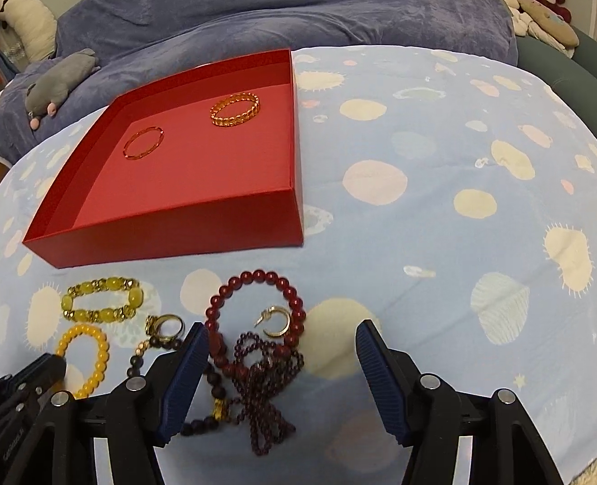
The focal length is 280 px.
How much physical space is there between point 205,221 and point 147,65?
3.091ft

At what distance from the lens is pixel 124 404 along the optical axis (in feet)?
0.190

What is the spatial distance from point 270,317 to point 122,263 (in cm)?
12.8

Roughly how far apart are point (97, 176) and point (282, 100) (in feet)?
0.759

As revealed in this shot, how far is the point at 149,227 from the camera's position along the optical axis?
151mm

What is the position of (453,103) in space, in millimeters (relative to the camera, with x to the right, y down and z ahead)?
(179, -161, 258)

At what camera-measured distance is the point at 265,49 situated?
2.303ft

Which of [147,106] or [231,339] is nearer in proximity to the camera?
[231,339]

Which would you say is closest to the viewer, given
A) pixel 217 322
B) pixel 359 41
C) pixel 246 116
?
pixel 217 322

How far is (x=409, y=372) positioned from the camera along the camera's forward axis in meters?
0.081

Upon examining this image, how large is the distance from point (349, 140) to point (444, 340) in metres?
0.175

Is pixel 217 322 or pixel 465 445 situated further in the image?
pixel 217 322

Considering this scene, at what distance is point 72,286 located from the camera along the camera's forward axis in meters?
0.177

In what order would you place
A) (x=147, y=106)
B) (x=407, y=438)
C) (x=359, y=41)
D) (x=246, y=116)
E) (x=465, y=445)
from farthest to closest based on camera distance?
(x=359, y=41)
(x=147, y=106)
(x=246, y=116)
(x=465, y=445)
(x=407, y=438)

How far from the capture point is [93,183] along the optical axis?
256 millimetres

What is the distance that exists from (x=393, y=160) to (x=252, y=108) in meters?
0.151

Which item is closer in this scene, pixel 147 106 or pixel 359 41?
pixel 147 106

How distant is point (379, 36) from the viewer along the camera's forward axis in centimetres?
67.1

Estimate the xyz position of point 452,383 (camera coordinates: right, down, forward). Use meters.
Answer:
(0.082, 0.072, 0.117)

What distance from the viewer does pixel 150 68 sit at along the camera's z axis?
2.328 feet

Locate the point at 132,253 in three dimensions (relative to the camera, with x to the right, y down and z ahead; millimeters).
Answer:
(-119, 7, 176)

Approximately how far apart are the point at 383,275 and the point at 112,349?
0.182m

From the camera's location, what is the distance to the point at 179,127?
28.5cm
